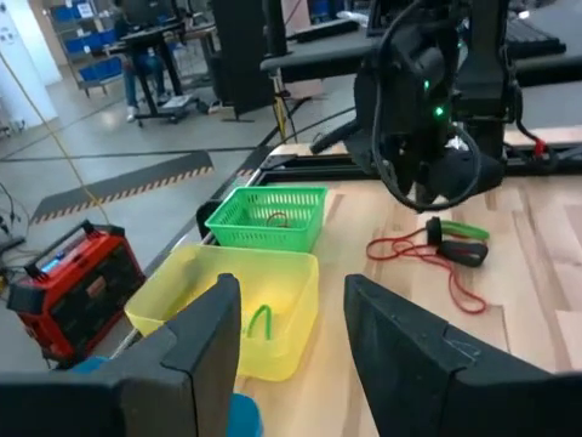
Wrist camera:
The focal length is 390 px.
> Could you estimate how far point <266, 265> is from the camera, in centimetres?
~46.0 centimetres
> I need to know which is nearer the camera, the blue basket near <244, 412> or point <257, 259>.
the blue basket near <244, 412>
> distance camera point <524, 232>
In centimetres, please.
~50.4 centimetres
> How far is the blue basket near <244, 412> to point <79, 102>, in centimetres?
~641.2 centimetres
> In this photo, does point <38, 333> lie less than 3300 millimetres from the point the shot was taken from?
yes
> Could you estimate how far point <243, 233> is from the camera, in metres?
~0.527 metres
